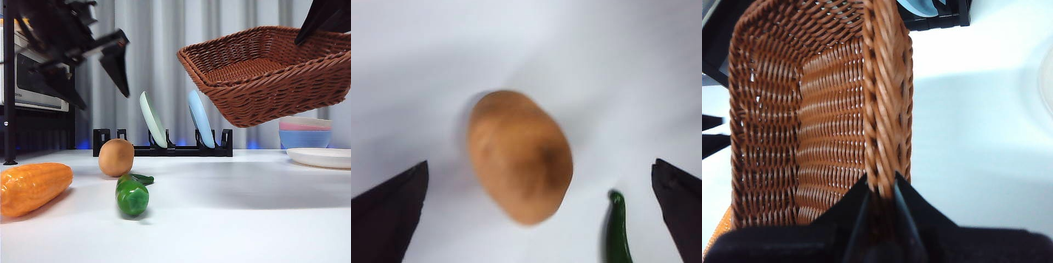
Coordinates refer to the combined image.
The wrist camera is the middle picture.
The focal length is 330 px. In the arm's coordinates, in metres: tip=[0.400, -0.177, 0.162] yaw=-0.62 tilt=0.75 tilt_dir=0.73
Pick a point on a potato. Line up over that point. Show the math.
Potato: at (520, 156)
Spot straight below the gripper: (517, 192)
Offset right in the image ≈ 0.001 m
Offset up in the image ≈ 0.021 m
Image right, in the arm's axes = (cos(yaw), sin(yaw)) = (cos(-0.62), sin(-0.62)) = (0.814, -0.581)
Image up, in the arm's axes = (-sin(yaw), cos(yaw)) = (0.581, 0.814)
Move = offset right × image right + offset up × image up = 0.001 × (0.814, -0.581) + 0.021 × (0.581, 0.814) = (0.013, 0.017) m
New position = tip + move = (0.400, -0.177) + (0.013, 0.017) = (0.413, -0.160) m
Length of the move = √(0.013² + 0.017²) = 0.021 m
Lined up to begin with (within 0.02 m)? 0.021 ≥ 0.02, so no
